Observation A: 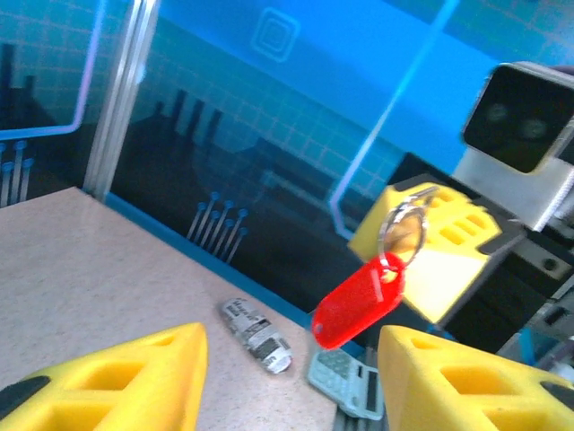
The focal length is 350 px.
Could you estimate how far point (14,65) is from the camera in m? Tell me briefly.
Roughly 0.53 metres.
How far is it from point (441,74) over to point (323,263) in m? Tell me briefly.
My estimate is 0.42 metres.
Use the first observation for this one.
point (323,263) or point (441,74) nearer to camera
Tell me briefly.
Point (441,74), it seems.
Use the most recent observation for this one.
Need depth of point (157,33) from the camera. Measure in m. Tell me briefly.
I'd estimate 0.69 metres.
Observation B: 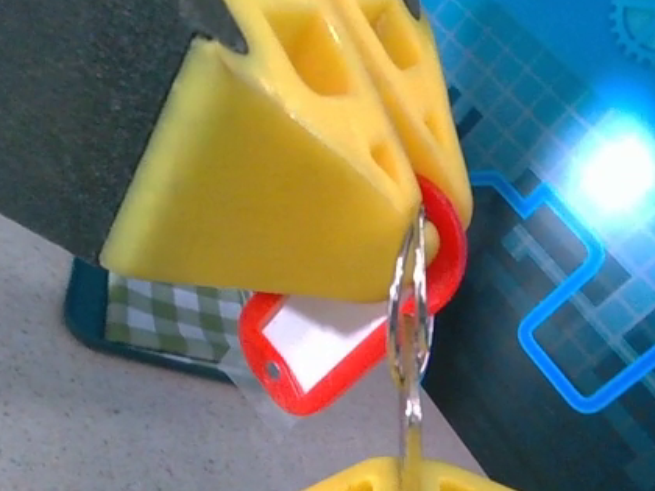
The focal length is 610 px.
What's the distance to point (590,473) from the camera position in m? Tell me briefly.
About 0.65 metres from the camera.
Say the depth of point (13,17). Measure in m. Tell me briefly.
Estimated at 0.07 metres.
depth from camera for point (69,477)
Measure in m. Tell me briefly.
Approximately 0.44 metres.
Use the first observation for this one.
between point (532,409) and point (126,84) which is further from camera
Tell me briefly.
I think point (126,84).
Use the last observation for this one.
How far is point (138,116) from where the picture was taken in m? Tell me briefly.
About 0.07 metres.
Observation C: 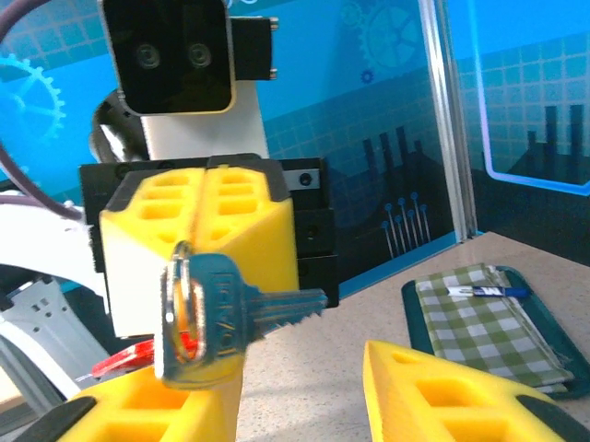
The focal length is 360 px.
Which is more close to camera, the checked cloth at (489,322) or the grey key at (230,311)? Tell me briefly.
The grey key is nearer.
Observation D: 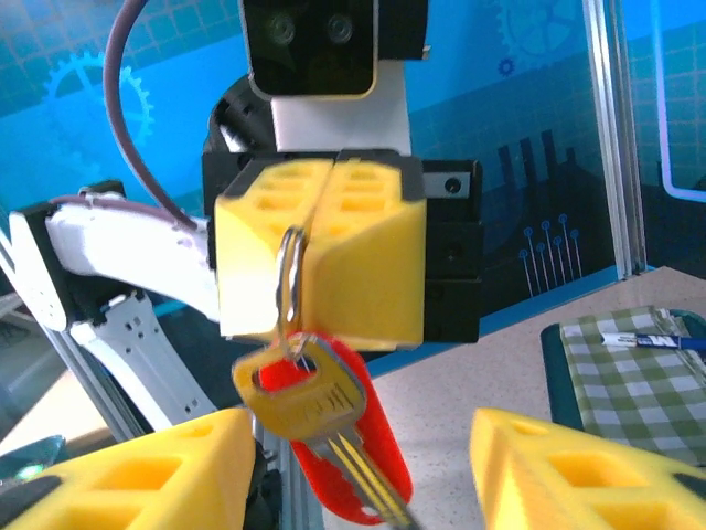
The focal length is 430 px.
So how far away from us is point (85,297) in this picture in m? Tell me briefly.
0.39 metres or so.
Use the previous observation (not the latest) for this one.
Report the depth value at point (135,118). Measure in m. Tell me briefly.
0.20 metres from the camera.
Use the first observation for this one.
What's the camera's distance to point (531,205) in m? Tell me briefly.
0.18 metres, roughly.
